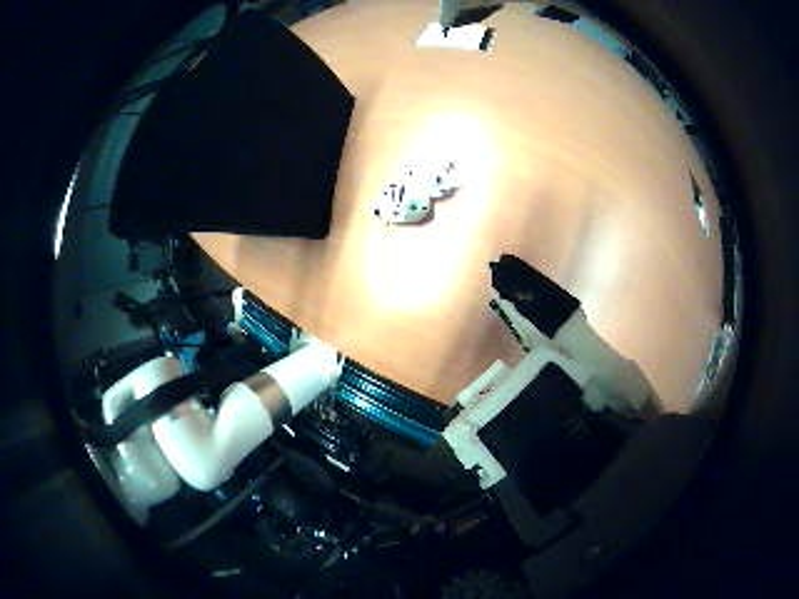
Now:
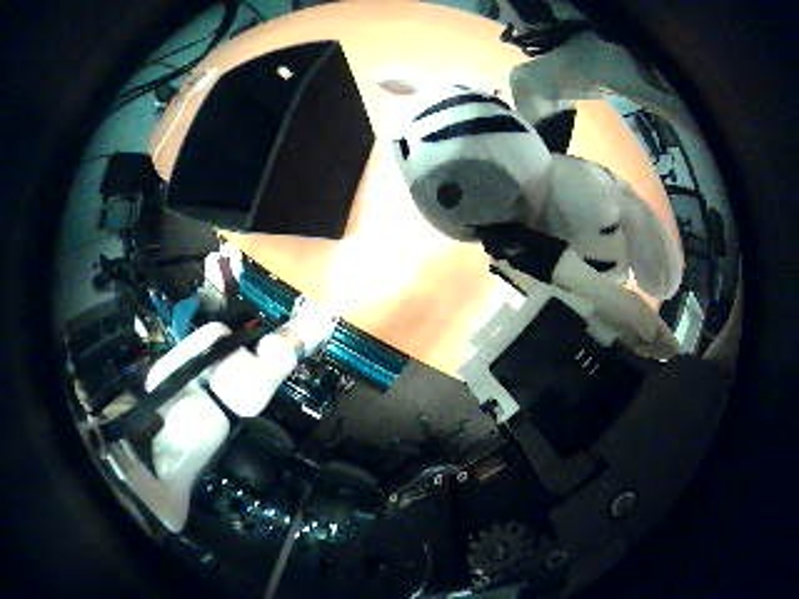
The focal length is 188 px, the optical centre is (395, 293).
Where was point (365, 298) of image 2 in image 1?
[373, 324]
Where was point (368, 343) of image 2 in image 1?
[387, 388]
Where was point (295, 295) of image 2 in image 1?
[291, 327]
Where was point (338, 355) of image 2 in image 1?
[355, 405]
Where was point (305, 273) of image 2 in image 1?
[293, 296]
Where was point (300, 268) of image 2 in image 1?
[287, 290]
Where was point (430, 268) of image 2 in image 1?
[473, 257]
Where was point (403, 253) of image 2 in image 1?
[420, 240]
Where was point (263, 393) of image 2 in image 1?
[210, 465]
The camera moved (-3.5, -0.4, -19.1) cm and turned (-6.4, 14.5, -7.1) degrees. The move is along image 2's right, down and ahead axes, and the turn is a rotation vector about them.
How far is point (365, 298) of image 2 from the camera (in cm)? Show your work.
Match in image 1: (373, 324)
Lens distortion: small
With the camera's turn undone = (373, 324) rotated by (6.4, -14.5, 7.1) degrees = (320, 298)
Shift in x = 320 − 365 = -45 px
Pixels from centre = 320 − 395 = -75 px
Depth = (focal length × move right − pixels from centre × move ahead) / shift = (188 × (-3.5) − (-75) × (-19.1)) / (-45) = (-658 − 1432.5) / (-45) = -2090.5 / (-45) = 46.5 cm
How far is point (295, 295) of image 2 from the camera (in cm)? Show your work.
Match in image 1: (291, 327)
Lens distortion: too large to triangulate
Estimated depth ≈ 51.9 cm
